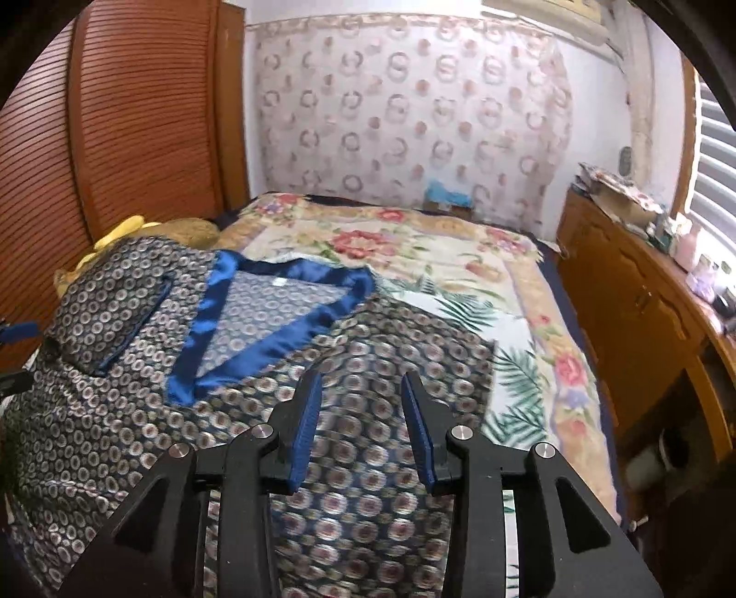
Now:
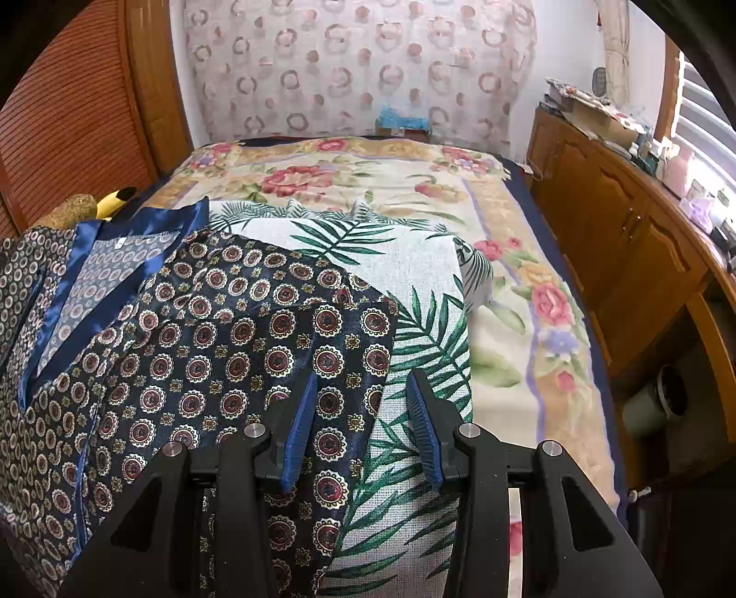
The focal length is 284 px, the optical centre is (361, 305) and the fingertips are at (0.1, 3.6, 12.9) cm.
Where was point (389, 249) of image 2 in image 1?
[498, 325]
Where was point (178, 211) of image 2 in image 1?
[339, 271]
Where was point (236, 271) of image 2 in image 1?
[413, 326]
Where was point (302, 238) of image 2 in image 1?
[447, 312]
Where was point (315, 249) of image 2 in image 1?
[455, 319]
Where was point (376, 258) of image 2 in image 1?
[492, 330]
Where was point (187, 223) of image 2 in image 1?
[359, 284]
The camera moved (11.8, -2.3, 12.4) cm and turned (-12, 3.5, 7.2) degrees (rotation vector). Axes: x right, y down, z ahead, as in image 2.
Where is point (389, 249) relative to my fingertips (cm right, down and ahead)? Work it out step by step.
In image 1: (498, 325)
Lens distortion: too large to triangulate
Depth by eye ≈ 18.6 cm
Right of the camera = (x - centre x) × depth / focal length = (389 - 361) × 18.6 / 284 = 1.8 cm
Down from the camera = (y - centre y) × depth / focal length = (249 - 305) × 18.6 / 284 = -3.7 cm
From the fingertips = (right, down, depth) - fingertips = (1.8, -3.7, 18.6) - (0.1, 3.6, 12.9) = (1.7, -7.3, 5.7) cm
Would closing now pinch that exact spot? no
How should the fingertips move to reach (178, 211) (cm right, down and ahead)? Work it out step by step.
In image 1: (339, 271)
Lens distortion: too large to triangulate
Depth by eye ≈ 22.4 cm
Right of the camera ≈ -17.8 cm
Down from the camera ≈ -9.1 cm
From the fingertips = (right, down, depth) - fingertips = (-17.8, -9.1, 22.4) - (0.1, 3.6, 12.9) = (-17.9, -12.7, 9.5) cm
Would closing now pinch that exact spot? no
